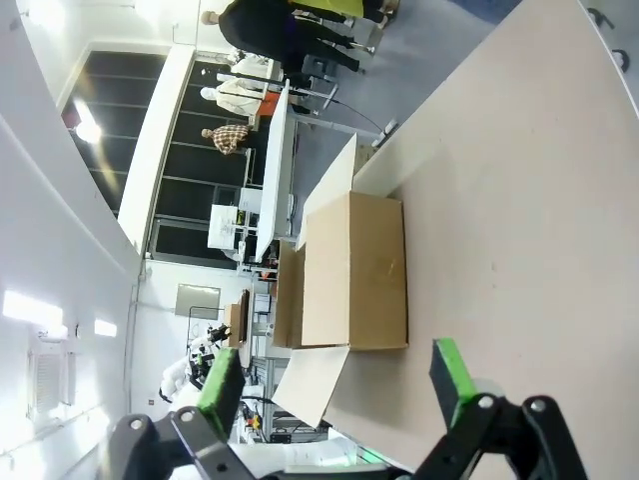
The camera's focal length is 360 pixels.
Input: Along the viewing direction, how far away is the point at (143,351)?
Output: It's about 197.5 inches away.
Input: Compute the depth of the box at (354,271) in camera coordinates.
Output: 21.3 inches from the camera.
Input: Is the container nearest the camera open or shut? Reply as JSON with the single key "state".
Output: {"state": "open"}
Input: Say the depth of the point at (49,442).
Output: That's 75.6 inches.
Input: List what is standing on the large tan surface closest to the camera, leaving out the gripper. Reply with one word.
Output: Box
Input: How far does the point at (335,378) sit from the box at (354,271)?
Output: Straight line: 6.5 inches.
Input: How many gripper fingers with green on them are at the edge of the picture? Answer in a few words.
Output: Two fingers
